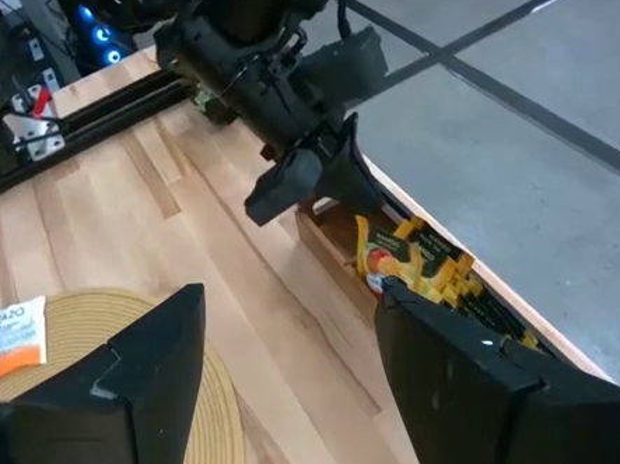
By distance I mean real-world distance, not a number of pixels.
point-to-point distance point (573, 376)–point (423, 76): 2.04m.
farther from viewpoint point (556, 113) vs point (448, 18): Point (448, 18).
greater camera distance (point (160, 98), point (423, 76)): Point (423, 76).
